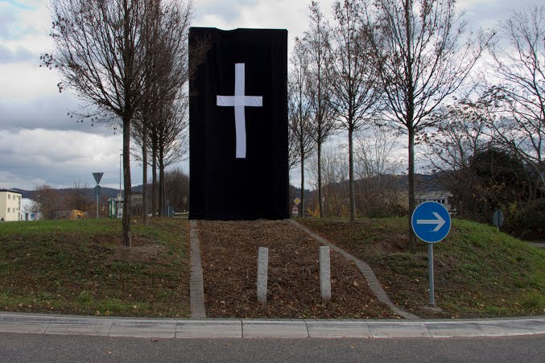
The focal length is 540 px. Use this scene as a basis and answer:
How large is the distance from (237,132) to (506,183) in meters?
33.3

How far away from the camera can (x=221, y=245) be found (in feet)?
45.5

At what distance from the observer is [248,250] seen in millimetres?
13209

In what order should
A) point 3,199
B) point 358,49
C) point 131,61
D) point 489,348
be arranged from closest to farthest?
point 489,348 → point 131,61 → point 358,49 → point 3,199

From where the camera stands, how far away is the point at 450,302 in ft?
33.3

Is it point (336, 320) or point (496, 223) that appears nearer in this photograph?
point (336, 320)

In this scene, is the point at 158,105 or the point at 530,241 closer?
the point at 158,105

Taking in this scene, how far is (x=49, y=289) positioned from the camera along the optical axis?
913 cm

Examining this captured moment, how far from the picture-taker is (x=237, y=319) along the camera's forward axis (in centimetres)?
793

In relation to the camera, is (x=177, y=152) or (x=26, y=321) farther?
(x=177, y=152)

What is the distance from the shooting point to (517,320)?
8.77 meters

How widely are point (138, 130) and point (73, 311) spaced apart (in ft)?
42.2

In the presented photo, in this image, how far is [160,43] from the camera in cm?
1152

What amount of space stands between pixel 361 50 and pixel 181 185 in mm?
53232

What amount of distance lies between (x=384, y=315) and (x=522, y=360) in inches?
120

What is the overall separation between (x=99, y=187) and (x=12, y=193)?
55923 millimetres

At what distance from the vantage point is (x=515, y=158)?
119 feet

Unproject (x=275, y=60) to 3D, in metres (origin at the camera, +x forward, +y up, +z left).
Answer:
(7.12, 1.62, -0.04)

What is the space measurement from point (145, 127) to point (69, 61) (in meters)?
4.58

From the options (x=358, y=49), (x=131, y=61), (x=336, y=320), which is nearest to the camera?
(x=336, y=320)

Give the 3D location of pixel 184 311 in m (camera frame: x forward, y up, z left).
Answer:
(8.64, -2.05, 1.40)

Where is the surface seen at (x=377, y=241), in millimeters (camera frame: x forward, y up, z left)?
(14162, -1539, -2702)

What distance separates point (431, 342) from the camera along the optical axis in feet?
24.0
